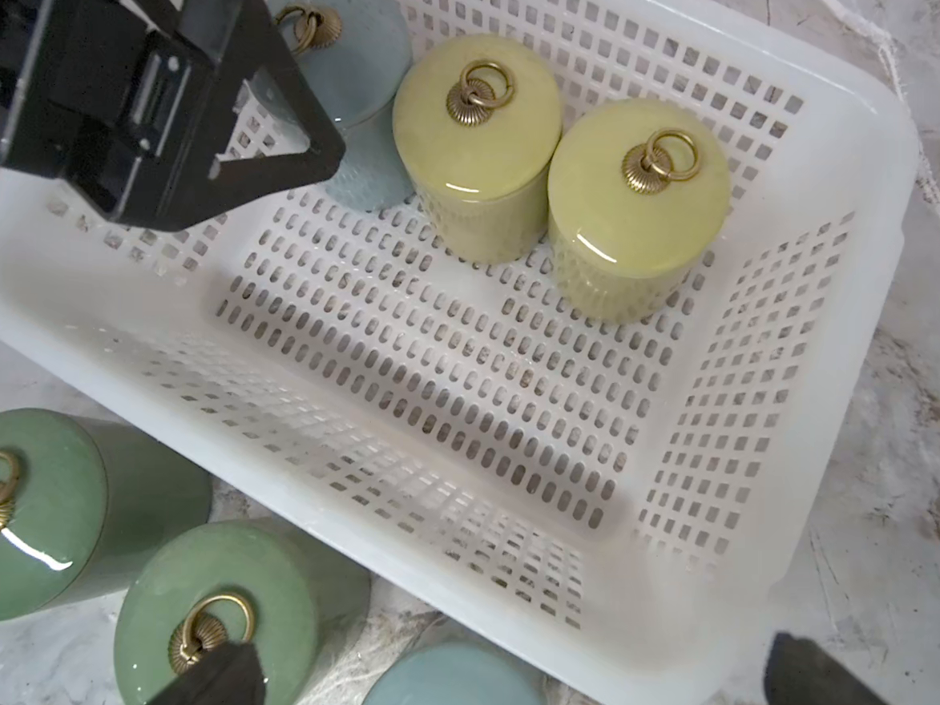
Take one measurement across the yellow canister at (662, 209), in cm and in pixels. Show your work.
Physical size ≈ 7.6 cm
Edges: (551, 213), (728, 207)
Apparent size = √((728 − 551)² + (213 − 207)²) = 177 px
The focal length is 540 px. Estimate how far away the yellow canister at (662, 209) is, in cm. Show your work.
Distance from the camera = focal length × physical size / apparent size = 540 × 7.6 / 177 = 23.2 cm
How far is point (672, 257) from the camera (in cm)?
23.0
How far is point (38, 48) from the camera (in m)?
0.125
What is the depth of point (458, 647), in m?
0.209
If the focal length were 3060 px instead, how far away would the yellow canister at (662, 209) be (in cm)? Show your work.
Distance from the camera = focal length × physical size / apparent size = 3060 × 7.6 / 177 = 131.4 cm
